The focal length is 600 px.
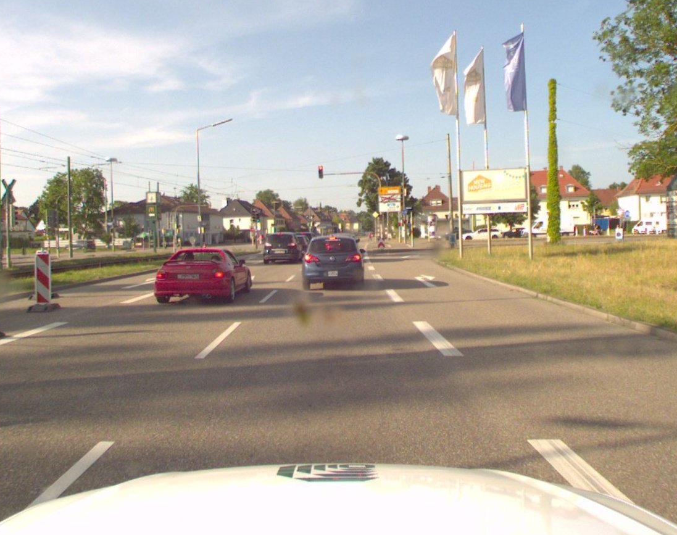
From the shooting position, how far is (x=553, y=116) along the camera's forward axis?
42.7 meters

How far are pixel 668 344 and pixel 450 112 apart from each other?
22.3 metres

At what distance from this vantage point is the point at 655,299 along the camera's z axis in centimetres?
1215

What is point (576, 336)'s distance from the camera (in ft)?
29.4

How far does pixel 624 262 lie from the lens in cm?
2456

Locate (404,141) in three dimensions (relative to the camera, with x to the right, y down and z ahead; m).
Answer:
(7.60, -14.50, 68.78)

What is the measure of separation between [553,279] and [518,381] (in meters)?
11.8

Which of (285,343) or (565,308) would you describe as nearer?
(285,343)

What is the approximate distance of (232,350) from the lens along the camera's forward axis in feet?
25.8

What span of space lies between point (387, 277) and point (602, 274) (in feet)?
23.0

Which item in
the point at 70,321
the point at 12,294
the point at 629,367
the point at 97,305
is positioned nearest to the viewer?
the point at 629,367

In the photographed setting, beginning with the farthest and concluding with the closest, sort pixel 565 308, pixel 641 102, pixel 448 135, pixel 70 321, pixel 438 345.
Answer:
pixel 448 135, pixel 641 102, pixel 565 308, pixel 70 321, pixel 438 345

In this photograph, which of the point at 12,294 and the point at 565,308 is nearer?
the point at 565,308

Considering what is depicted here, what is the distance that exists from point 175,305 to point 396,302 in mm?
4903

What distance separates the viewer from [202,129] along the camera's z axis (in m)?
38.4

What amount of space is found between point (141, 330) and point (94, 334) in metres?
0.75

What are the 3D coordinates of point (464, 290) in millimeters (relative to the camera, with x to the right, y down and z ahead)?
(3326, 570, 16040)

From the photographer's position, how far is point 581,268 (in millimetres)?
22175

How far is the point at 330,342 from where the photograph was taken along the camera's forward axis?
846 cm

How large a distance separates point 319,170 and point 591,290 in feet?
138

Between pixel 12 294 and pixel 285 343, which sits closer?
pixel 285 343

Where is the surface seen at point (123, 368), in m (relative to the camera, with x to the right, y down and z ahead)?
(-2.48, 1.15, 6.89)

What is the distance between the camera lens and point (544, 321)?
34.0 ft
